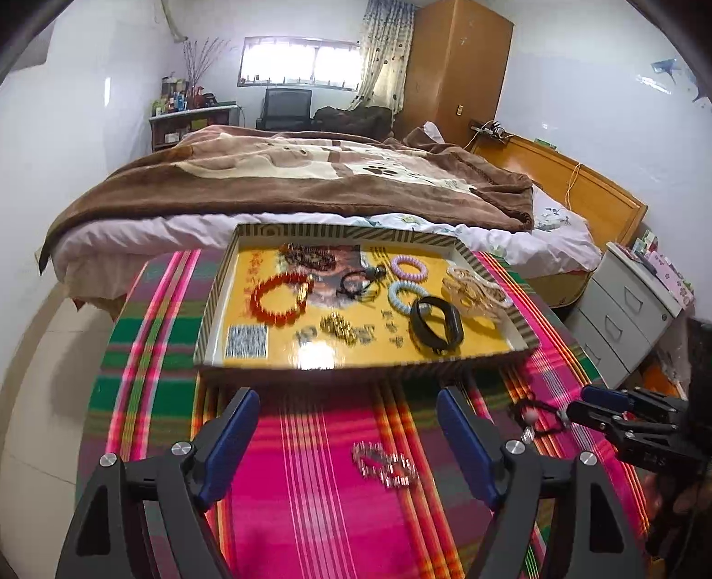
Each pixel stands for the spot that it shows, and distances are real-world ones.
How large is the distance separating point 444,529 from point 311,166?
99.2 cm

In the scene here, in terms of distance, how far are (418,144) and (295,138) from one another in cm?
84.8

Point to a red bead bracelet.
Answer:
(280, 299)

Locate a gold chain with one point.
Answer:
(337, 328)

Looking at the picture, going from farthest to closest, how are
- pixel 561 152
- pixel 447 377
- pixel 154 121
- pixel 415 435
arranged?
pixel 154 121 → pixel 561 152 → pixel 447 377 → pixel 415 435

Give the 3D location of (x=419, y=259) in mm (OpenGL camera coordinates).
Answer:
(92, 44, -400)

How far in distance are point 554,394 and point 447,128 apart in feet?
6.984

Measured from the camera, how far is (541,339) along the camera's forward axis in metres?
0.310

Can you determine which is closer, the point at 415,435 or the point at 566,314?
the point at 415,435

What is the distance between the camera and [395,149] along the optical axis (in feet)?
5.696

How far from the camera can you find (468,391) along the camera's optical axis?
231 mm

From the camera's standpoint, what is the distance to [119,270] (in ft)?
1.414

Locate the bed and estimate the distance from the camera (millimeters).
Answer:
(308, 178), 788 millimeters

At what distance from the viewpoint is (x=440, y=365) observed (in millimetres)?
216

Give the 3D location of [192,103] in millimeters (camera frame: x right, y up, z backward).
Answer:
(-1390, 1671, -1740)

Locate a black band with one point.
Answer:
[437,324]

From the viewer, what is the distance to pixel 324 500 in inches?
5.56

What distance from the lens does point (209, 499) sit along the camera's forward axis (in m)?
0.053

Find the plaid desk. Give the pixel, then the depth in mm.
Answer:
(148, 342), 209 mm

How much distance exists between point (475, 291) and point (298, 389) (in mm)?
217

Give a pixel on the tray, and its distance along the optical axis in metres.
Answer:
(217,297), 0.245 metres

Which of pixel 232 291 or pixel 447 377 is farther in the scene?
pixel 232 291

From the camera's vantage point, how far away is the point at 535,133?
1424 millimetres
